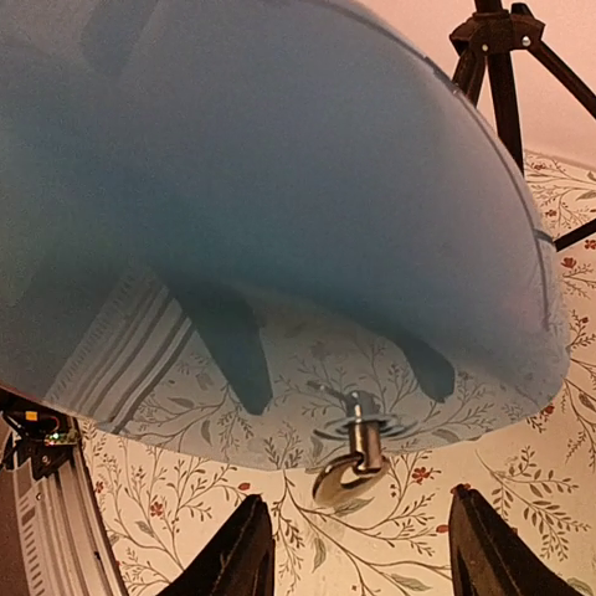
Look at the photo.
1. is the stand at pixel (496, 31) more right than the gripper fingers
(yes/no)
Yes
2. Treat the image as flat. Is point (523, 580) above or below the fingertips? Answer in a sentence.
In the image, point (523, 580) is below the fingertips.
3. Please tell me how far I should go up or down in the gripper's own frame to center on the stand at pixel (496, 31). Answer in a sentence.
In the gripper's frame, the stand at pixel (496, 31) sits relative to its pointing line, up or down, at 147 millimeters up.
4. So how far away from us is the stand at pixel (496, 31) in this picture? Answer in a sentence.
The scene depth at the stand at pixel (496, 31) is 234 millimeters.
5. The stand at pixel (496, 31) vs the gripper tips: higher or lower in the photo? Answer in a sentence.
The stand at pixel (496, 31) is higher in the photo.
